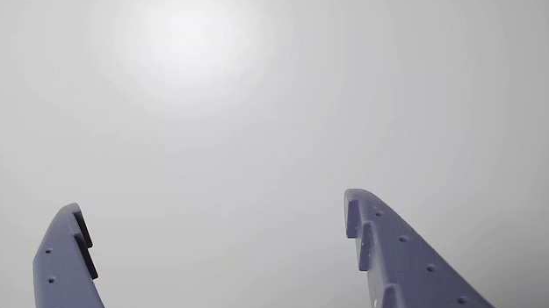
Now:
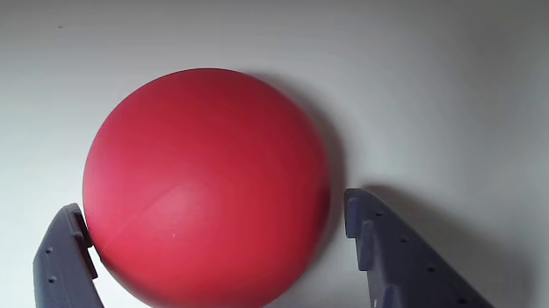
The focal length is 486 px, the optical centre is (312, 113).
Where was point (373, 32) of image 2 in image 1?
out of view
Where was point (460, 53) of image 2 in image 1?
out of view
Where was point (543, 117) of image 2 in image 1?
out of view
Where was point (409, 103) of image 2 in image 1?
out of view
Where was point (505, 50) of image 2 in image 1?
out of view
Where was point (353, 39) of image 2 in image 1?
out of view
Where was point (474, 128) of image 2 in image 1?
out of view
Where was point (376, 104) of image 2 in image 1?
out of view
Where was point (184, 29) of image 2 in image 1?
out of view
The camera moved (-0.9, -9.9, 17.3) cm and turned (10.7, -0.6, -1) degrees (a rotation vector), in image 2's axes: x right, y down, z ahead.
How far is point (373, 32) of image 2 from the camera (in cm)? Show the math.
Same point in image 1: out of view, so can't triangulate
Depth ≈ 15.3 cm
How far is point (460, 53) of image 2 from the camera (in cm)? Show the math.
Same point in image 1: out of view, so can't triangulate
Depth ≈ 15.2 cm
